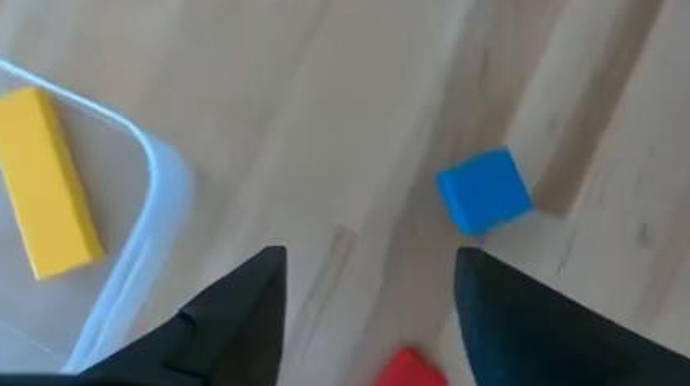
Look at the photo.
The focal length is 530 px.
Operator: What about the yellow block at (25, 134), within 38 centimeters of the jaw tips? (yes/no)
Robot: Yes
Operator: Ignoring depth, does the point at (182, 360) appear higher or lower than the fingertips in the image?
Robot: Lower
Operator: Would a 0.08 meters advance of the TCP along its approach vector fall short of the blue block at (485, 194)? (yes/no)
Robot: Yes
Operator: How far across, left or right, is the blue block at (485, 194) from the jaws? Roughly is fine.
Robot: 2 inches to the right
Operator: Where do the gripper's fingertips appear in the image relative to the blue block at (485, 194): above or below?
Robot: Below
